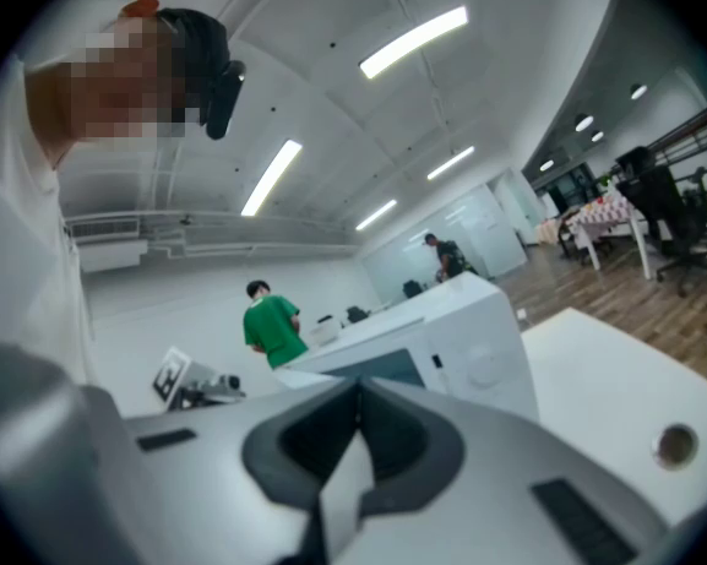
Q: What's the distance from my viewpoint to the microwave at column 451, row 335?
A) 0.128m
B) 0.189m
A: B)
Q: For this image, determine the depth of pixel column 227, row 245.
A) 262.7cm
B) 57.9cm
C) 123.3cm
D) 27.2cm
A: A)
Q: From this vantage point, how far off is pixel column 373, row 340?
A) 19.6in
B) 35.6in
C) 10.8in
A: C)
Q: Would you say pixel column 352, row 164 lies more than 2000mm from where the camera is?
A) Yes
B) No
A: A)
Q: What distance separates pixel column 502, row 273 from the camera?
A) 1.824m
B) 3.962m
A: B)
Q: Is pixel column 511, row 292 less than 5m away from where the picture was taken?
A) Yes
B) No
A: A)
